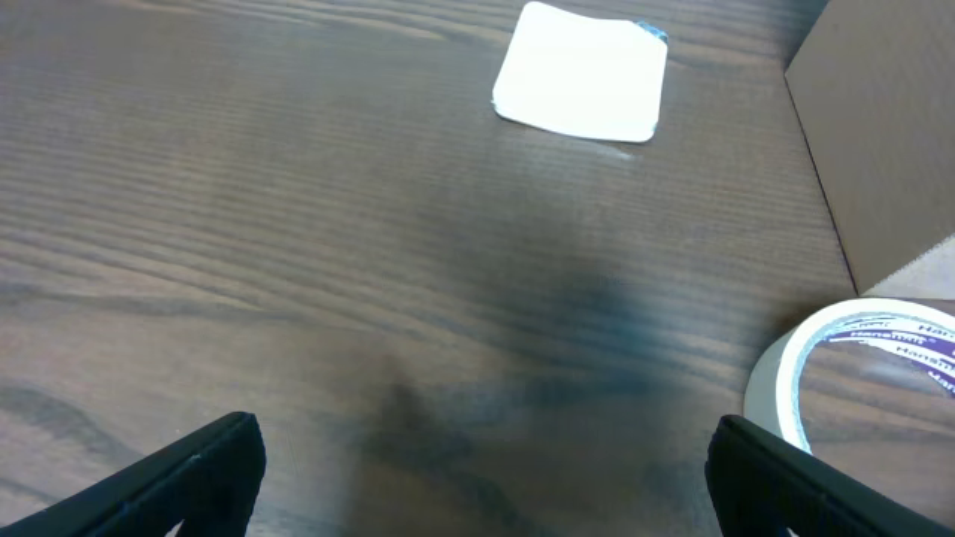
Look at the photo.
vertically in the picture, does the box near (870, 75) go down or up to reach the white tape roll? down
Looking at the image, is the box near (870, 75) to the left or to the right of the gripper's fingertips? right
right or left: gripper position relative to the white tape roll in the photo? left
